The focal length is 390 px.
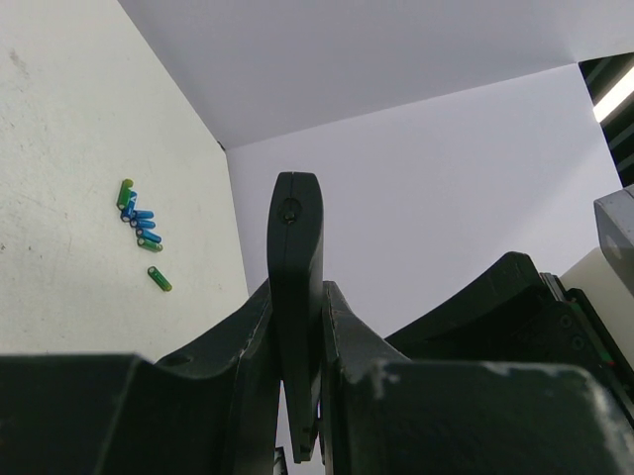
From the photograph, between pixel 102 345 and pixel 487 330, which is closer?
pixel 487 330

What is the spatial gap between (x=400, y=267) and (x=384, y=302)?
0.284ft

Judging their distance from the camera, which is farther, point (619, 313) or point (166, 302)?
point (166, 302)

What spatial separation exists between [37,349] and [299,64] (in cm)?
68.4

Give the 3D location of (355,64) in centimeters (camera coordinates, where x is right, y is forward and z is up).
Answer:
(8.4, 80.6, 36.9)

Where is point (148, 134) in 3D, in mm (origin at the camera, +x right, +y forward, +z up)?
(-240, 557, 155)

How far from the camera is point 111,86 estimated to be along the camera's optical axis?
18.93 inches

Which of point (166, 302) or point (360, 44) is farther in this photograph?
point (360, 44)

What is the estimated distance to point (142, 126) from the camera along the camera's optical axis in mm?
541

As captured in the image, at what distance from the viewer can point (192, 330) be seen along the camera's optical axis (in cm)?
54.6

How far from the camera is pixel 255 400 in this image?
0.078 m

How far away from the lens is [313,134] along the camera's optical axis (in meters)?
1.011

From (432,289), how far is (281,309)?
81.2cm

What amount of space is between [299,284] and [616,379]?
0.131 metres

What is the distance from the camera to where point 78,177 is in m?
0.373

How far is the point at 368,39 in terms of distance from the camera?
2.444 ft

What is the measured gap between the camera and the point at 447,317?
189 millimetres

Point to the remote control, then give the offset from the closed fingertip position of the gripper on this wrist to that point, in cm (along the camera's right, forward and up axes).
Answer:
[294,238], offset (0.0, -6.0, 1.8)
